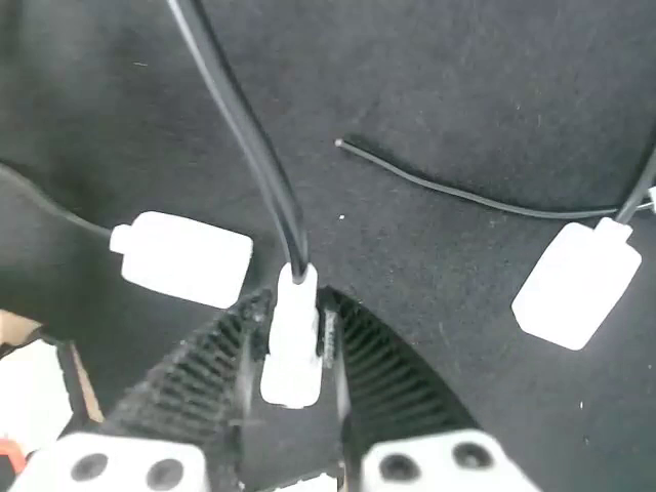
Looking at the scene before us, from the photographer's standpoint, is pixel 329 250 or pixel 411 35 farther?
pixel 329 250

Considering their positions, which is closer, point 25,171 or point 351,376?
point 351,376

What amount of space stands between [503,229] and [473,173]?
3.0cm

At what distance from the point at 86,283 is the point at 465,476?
8.05 inches

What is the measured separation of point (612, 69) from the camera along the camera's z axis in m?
0.174

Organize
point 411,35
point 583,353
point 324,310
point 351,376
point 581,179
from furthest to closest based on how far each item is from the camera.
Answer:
point 583,353 → point 581,179 → point 411,35 → point 324,310 → point 351,376

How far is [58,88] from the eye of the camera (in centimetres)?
18.6

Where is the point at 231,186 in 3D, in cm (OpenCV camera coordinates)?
(-3.9, -2.3, 20.1)

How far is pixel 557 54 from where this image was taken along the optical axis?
0.173m

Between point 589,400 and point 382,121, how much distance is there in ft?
0.604

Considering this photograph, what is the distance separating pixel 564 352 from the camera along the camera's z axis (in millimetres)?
232

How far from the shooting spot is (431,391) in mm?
92

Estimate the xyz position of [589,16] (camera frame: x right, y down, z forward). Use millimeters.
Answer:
(96, -80, 167)

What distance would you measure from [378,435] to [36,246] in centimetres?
19.9

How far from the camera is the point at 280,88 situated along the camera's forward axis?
0.598ft

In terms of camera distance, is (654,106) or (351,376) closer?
(351,376)

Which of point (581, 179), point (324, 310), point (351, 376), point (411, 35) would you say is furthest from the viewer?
point (581, 179)

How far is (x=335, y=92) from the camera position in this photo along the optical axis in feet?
0.597

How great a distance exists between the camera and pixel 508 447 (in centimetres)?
26.1

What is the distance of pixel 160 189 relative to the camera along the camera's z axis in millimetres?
203

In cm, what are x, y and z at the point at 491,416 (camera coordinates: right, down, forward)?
(9.1, 9.6, 25.2)

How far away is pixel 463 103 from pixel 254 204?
0.313ft

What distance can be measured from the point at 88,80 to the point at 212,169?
58mm
